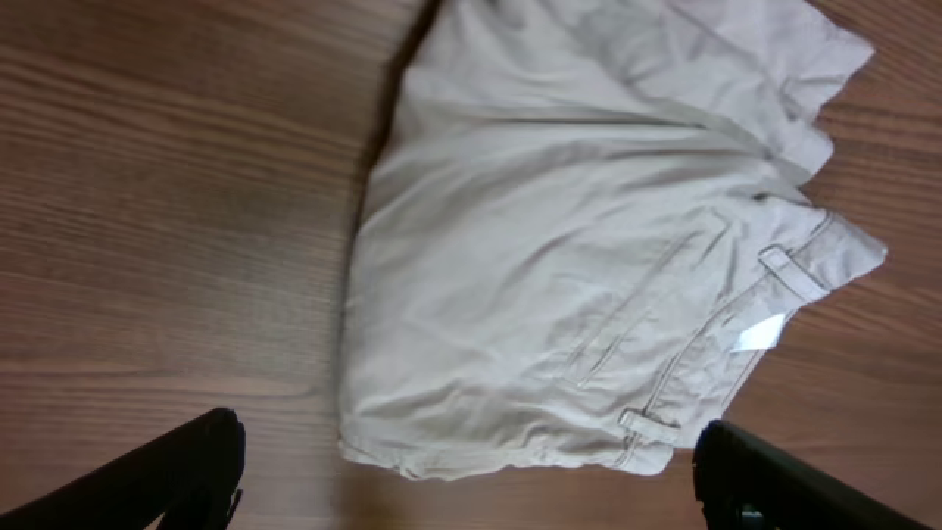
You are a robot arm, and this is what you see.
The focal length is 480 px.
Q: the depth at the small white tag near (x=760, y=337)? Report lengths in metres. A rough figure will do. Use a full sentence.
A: Relative to the camera, the small white tag near (x=760, y=337) sits at a depth of 0.35 m.
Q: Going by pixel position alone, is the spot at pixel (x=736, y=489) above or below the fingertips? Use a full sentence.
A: The spot at pixel (x=736, y=489) appears below the fingertips in the image.
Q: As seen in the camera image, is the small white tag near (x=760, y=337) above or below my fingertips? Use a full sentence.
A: The small white tag near (x=760, y=337) appears above the fingertips in the camera image.
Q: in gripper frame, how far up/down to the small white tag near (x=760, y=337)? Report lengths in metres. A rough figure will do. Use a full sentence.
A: The gripper's vertical error to the small white tag near (x=760, y=337), expressed in its own frame, is 0.13 m down.
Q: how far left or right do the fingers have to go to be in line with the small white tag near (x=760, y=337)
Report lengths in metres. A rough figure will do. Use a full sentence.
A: The left/right displacement of the small white tag near (x=760, y=337) relative to the tool tip is 0.21 m right.
